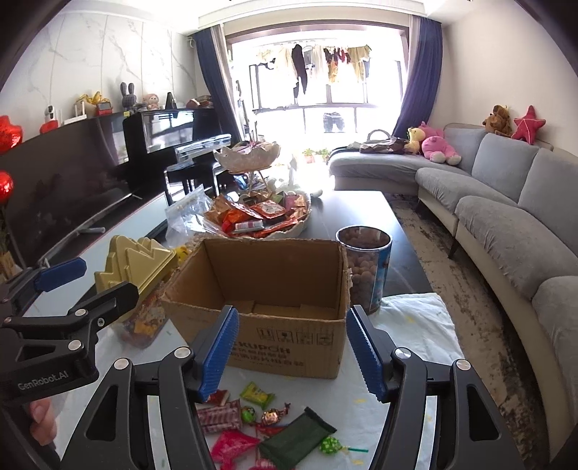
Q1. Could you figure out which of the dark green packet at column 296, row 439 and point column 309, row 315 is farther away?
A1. point column 309, row 315

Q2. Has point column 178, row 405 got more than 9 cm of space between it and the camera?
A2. nope

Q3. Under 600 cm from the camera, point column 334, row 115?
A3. yep

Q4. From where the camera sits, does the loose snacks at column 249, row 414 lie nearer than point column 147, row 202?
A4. yep

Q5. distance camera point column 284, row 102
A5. ~342.4 cm

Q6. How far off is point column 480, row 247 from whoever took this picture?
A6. ~76.1 cm

